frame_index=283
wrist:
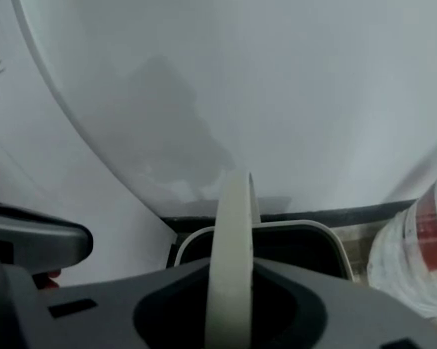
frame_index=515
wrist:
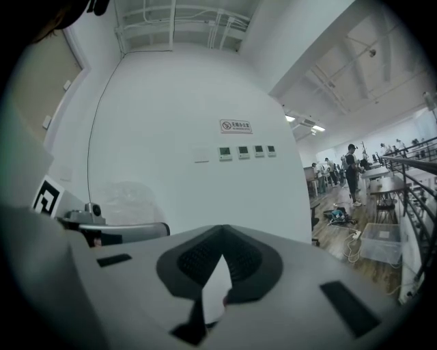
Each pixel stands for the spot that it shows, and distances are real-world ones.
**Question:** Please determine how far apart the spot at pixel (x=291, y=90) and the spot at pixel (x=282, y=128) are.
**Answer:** ~2.652 m.

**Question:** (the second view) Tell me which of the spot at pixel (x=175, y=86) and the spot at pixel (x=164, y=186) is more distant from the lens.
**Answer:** The spot at pixel (x=175, y=86).

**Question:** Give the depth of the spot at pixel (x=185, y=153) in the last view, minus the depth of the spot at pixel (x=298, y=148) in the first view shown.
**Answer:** 0.371 m.

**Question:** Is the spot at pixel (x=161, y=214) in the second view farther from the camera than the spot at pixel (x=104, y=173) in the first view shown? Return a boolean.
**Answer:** True

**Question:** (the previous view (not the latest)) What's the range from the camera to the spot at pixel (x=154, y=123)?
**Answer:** ~0.196 m.

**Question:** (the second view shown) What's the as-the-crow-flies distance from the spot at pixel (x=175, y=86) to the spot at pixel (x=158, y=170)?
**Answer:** ~0.684 m.

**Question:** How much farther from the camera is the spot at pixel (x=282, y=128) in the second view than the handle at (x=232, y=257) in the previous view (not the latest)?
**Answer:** 0.780 m.

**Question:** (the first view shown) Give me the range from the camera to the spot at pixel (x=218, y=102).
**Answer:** ~0.168 m.

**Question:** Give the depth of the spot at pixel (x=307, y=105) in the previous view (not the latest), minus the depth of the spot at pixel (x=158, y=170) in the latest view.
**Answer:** -0.359 m.

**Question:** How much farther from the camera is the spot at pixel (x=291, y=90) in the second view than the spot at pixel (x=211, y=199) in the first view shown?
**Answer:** 1.724 m.

